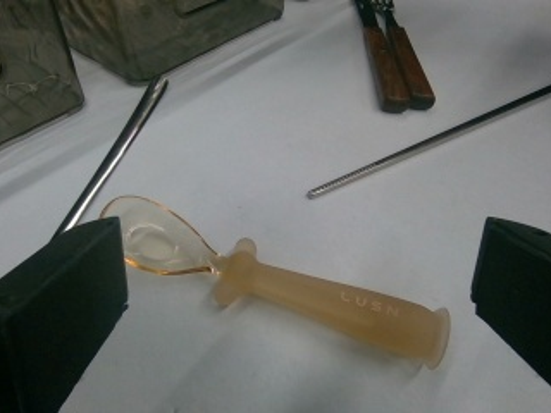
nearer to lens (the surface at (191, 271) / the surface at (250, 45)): the surface at (191, 271)
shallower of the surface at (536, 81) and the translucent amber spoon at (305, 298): the translucent amber spoon at (305, 298)
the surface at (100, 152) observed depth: 0.183 meters
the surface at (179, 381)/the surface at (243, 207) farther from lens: the surface at (243, 207)
